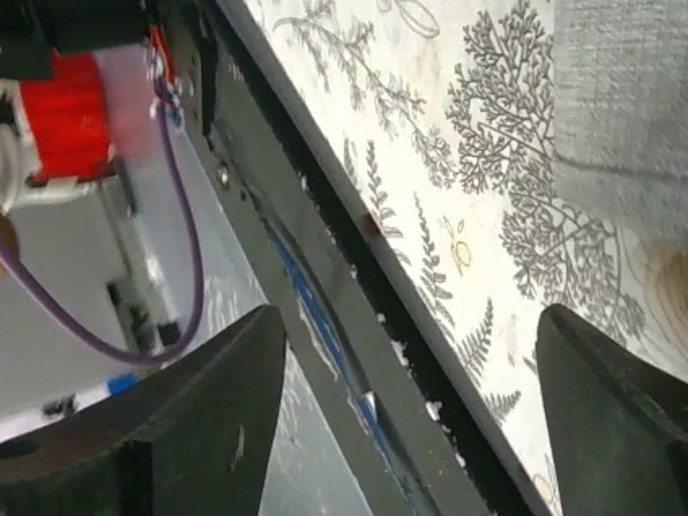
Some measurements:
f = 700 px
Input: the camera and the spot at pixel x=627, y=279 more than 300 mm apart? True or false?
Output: false
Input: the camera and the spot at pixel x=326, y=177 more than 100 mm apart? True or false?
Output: true
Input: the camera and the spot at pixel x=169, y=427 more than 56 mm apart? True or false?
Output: true
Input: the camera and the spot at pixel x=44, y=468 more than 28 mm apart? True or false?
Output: true
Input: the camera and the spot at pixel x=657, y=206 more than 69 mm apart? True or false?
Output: true
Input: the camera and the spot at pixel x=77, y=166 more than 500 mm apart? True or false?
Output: true
